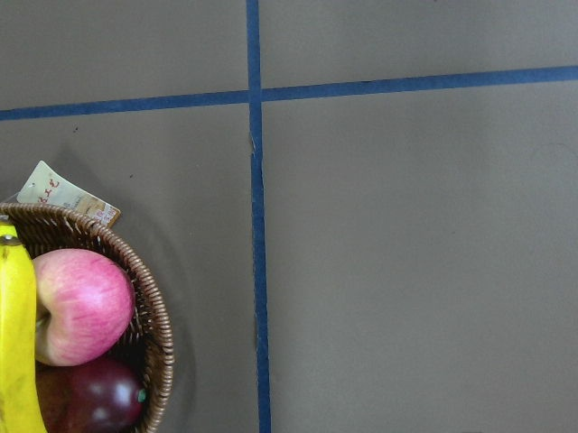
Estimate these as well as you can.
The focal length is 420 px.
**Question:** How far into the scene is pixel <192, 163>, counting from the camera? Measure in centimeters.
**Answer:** 34.5

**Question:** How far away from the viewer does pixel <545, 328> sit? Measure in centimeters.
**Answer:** 30.9

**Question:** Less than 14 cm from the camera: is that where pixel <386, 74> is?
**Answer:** no

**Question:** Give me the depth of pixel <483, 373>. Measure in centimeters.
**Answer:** 31.7

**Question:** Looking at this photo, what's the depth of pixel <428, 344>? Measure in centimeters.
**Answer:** 32.3

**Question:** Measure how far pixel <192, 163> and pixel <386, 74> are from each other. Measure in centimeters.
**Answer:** 16.9

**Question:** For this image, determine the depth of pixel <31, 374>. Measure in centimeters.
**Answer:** 26.4

